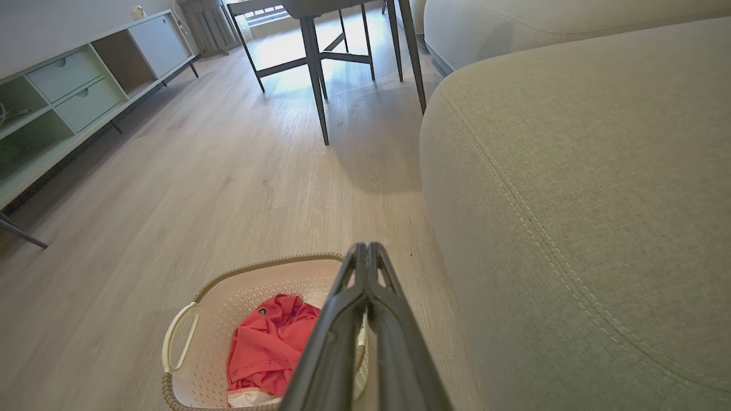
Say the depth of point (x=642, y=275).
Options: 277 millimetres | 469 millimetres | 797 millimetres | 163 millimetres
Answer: 163 millimetres
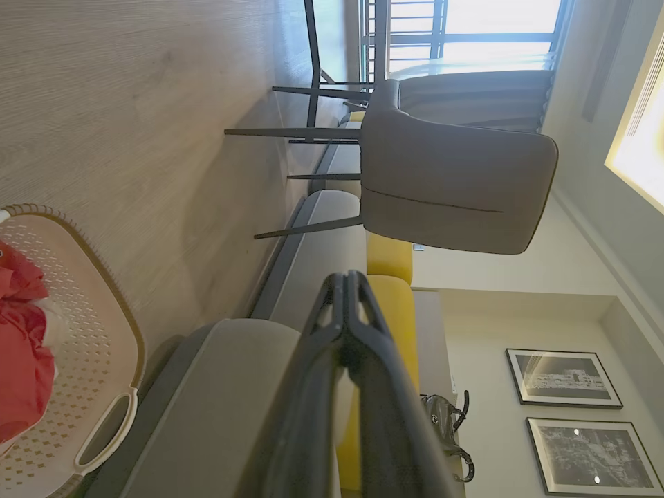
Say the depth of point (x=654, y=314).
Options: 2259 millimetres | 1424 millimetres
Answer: 2259 millimetres
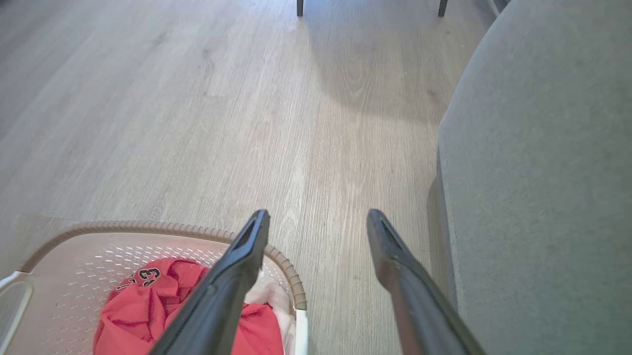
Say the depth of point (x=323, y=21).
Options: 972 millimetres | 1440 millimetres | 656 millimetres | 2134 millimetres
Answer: 656 millimetres
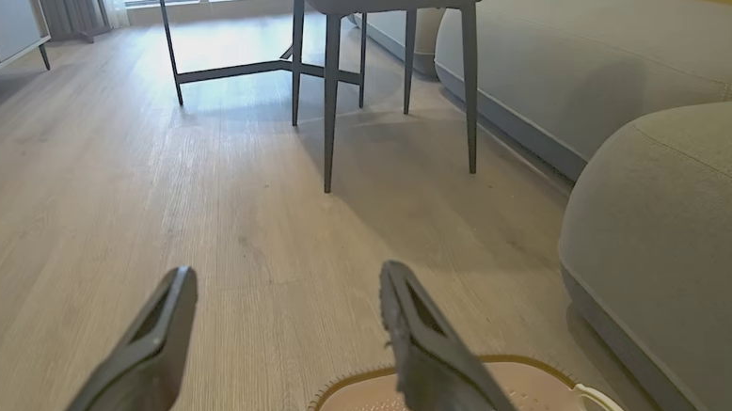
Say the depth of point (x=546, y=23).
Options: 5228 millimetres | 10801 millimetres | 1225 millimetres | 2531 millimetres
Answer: 1225 millimetres
